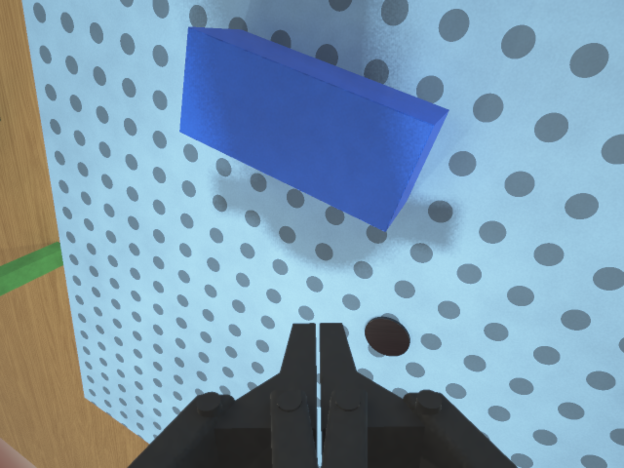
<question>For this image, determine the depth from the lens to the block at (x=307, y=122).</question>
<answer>Somewhere near 13.6 centimeters.</answer>
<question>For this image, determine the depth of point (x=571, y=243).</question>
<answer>Somewhere near 14.6 centimeters.</answer>
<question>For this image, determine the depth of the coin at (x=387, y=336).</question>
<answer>Somewhere near 20.1 centimeters.</answer>
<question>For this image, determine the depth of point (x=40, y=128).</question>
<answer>Somewhere near 162.3 centimeters.</answer>
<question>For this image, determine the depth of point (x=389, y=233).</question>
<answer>Somewhere near 17.8 centimeters.</answer>
